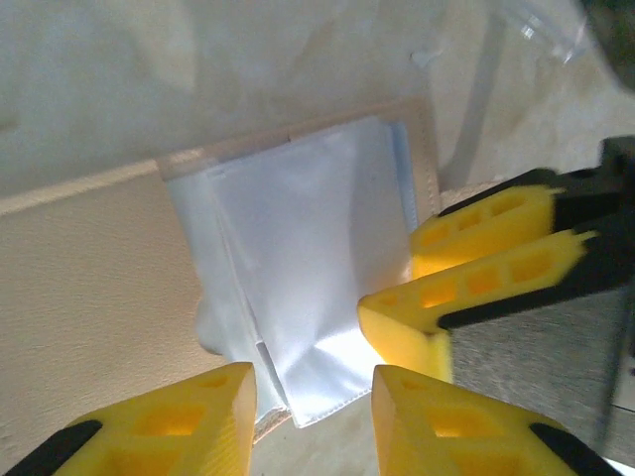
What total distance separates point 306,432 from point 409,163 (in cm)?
11.8

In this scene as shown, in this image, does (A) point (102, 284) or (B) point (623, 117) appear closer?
(A) point (102, 284)

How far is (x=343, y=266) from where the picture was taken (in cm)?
14.1

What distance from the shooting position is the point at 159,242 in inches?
4.60

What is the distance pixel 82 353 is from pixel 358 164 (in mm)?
108

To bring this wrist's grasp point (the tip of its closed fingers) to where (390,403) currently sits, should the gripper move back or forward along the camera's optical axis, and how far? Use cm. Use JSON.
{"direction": "back", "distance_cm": 1.9}

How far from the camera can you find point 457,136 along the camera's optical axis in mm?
169

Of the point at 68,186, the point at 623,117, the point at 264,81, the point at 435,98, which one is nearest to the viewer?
the point at 68,186

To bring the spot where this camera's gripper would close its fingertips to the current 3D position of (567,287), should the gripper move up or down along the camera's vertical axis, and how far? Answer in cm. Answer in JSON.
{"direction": "up", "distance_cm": 2.5}

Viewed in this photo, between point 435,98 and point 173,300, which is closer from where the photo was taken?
point 173,300

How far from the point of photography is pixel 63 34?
0.317 feet

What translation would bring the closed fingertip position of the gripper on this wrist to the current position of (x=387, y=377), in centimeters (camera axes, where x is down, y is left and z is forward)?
(-0.5, -1.5, -1.1)

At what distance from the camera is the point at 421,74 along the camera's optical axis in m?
0.153

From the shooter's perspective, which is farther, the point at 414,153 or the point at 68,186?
the point at 414,153

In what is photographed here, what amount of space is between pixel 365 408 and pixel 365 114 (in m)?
0.124

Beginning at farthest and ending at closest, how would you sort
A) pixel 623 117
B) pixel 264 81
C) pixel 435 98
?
pixel 623 117
pixel 435 98
pixel 264 81

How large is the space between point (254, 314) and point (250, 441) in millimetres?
46

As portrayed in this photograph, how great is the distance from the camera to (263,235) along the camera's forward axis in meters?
0.127

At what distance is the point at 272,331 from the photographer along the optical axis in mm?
132

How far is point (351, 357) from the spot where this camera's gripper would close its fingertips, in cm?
5.5

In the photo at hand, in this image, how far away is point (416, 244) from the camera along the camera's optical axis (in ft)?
0.447

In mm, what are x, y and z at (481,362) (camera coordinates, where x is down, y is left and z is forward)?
(28, -39, 89)

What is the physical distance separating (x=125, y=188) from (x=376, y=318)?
0.081m

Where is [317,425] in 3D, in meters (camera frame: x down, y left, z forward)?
(0.076, -0.003, 0.161)

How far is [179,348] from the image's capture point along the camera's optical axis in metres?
0.126

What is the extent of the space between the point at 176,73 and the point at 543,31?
0.173 m

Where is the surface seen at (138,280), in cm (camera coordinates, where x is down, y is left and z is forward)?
(1.2, 5.1, 11.6)
